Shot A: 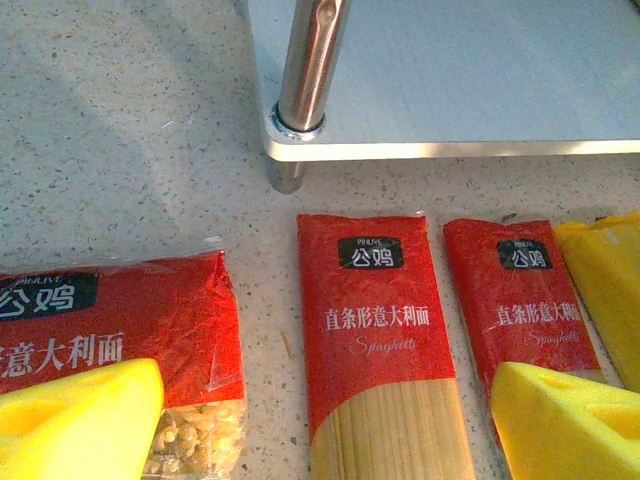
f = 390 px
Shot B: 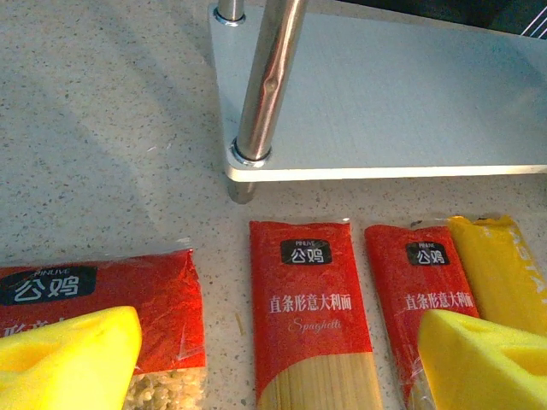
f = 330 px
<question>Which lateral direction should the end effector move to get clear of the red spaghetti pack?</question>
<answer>left</answer>
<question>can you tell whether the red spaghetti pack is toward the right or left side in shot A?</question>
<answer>left</answer>
